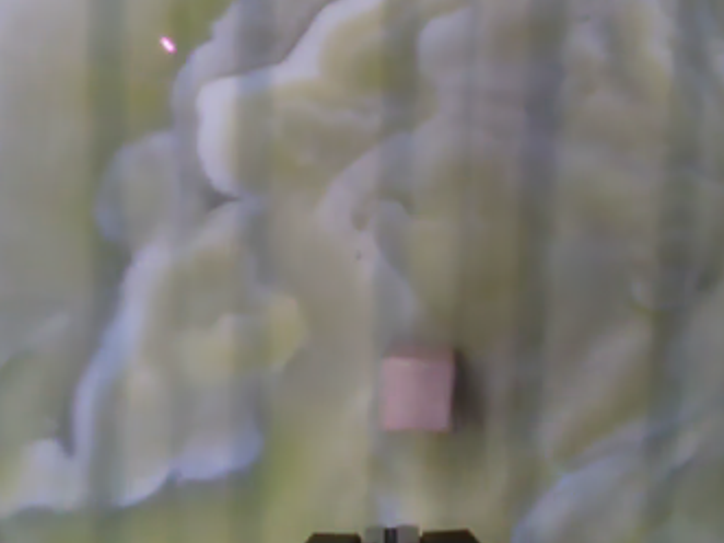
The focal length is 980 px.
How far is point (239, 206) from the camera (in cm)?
27.6
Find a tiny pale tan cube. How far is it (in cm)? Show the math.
Pixel: (416, 368)
Edges: (417, 347), (417, 430)
Span in pixels = 430 - 347 = 83 px
True span ≈ 2.3 cm
Distance from the camera = focal length * true span / span in pixels = 980 * 2.3 / 83 = 27.2 cm
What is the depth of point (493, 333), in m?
0.28
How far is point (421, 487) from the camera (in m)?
0.29
